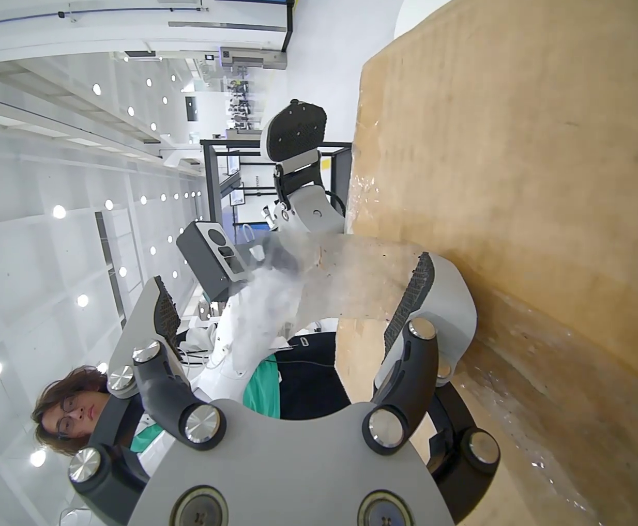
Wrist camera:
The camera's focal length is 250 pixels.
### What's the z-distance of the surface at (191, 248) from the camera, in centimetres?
21 cm

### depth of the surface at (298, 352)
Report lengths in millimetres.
862 mm

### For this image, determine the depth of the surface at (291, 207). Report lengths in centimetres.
23 cm

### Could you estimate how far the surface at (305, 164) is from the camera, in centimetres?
22 cm

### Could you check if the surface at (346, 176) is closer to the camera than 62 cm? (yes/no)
no

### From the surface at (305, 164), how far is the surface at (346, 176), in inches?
47 in

